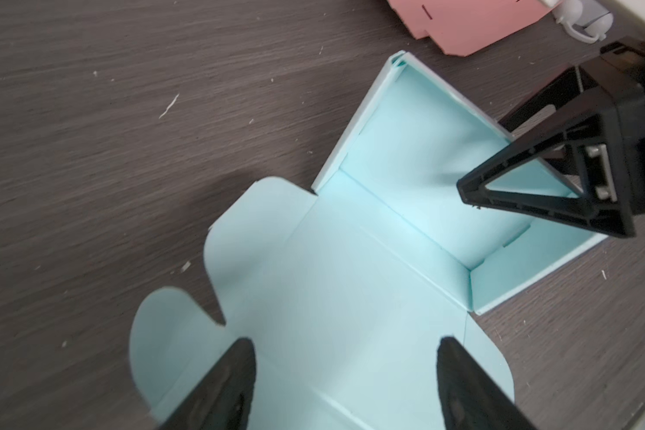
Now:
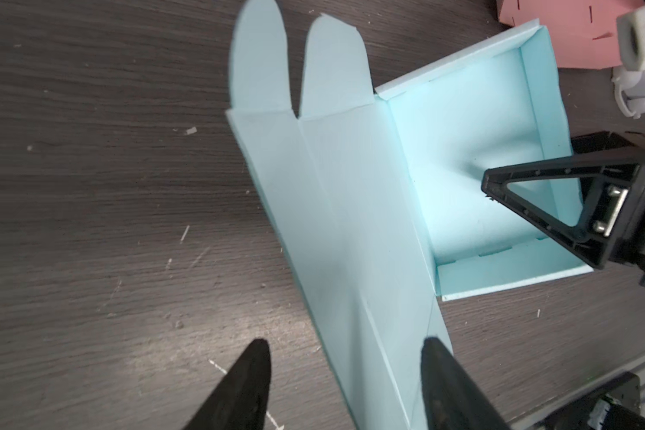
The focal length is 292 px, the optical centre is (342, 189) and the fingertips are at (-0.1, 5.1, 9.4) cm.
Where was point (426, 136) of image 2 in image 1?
[391, 167]
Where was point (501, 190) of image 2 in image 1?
[482, 195]
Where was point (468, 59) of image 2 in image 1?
[376, 99]
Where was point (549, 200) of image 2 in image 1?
[536, 181]
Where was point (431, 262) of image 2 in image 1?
[456, 273]
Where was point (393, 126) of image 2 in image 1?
[353, 189]
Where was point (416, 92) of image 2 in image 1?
[357, 146]
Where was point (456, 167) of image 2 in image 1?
[432, 181]
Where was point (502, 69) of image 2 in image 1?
[410, 89]
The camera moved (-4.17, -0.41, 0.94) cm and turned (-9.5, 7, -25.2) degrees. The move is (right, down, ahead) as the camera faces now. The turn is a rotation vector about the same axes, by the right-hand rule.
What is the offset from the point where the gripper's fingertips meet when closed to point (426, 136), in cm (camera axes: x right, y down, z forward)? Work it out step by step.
Match in image 1: (391, 167)
Lens distortion: small
With the camera's turn undone = (391, 167) rotated by (9.5, -7, 25.2) degrees = (372, 135)
Disparity in x = 372 - 426 = -54 px
Pixels from centre = 372 - 342 = 30 px
Depth = (focal length * move right - pixels from centre * move ahead) / disparity = (292 * (-4.17) - 30 * 0.94) / (-54) = (-1217.64 - 28.2) / (-54) = -1245.84 / (-54) = 23.1 cm
Right of the camera ~ 6.7 cm
Down from the camera ~ -4.0 cm
Offset = (right, down, depth) - fingertips = (6.7, -4.0, 23.1) - (-0.1, 5.1, 9.4) = (6.8, -9.1, 13.7) cm
Between the fingers? no
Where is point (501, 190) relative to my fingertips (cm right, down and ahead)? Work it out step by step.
Match in image 1: (482, 195)
Lens distortion: small
With the camera's turn undone = (482, 195) rotated by (9.5, -7, 25.2) degrees = (436, 197)
Disparity in x = 436 - 501 = -65 px
Pixels from centre = 436 - 342 = 94 px
Depth = (focal length * move right - pixels from centre * move ahead) / disparity = (292 * (-4.17) - 94 * 0.94) / (-65) = (-1217.64 - 88.36) / (-65) = -1306 / (-65) = 20.1 cm
Right of the camera = (x - centre x) * depth / focal length = (501 - 342) * 20.1 / 292 = 10.9 cm
Down from the camera = (y - centre y) * depth / focal length = (190 - 189) * 20.1 / 292 = 0.1 cm
Offset = (right, down, depth) - fingertips = (10.9, 0.1, 20.1) - (-0.1, 5.1, 9.4) = (11.0, -5.0, 10.7) cm
Between the fingers? no
